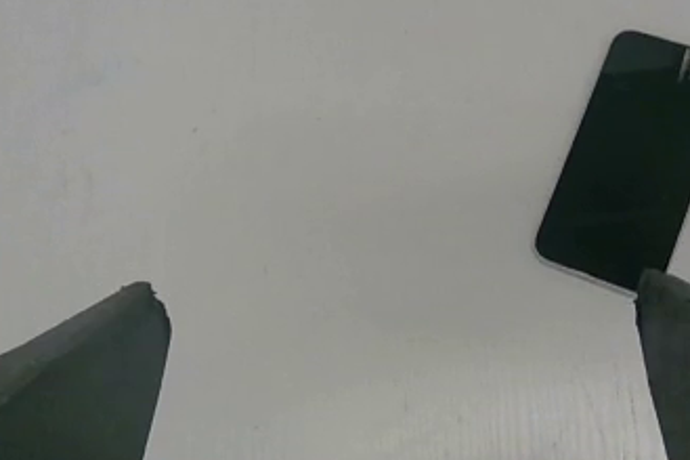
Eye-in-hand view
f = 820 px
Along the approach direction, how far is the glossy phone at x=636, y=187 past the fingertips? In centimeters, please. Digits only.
20.1

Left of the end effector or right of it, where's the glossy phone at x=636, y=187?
right

